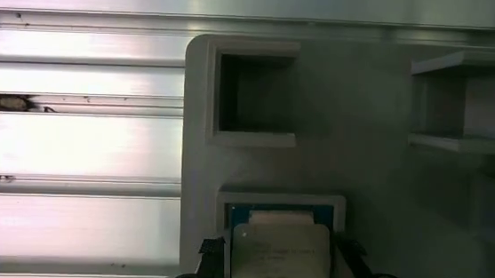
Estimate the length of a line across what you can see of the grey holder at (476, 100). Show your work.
True size ≈ 3.7 cm
Opposite edges: (475, 152), (478, 52)
Apparent size = √((478 - 475)² + (152 - 52)²) = 100 px
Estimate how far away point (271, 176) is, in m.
0.167
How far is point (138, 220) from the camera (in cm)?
17.2
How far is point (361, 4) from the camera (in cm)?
17.1
